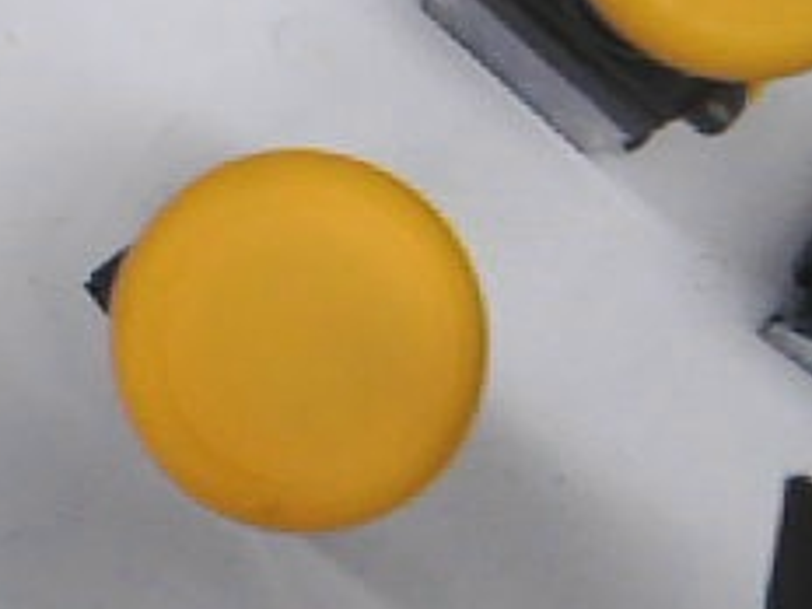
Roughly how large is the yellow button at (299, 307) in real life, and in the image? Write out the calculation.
Actual size ≈ 3.8 cm
Opposite edges: (299, 152), (299, 530)
Size in pixels = 530 - 152 = 378 px
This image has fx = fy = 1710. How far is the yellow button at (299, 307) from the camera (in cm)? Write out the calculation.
Distance from the camera = focal length × actual size / size in pixels = 1710 × 3.8 / 378 = 17.2 cm
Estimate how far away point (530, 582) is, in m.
0.244
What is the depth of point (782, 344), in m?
0.242
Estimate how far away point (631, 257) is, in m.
0.247
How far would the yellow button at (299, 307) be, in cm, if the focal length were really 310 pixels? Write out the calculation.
Distance from the camera = focal length × actual size / size in pixels = 310 × 3.8 / 378 = 3.1 cm
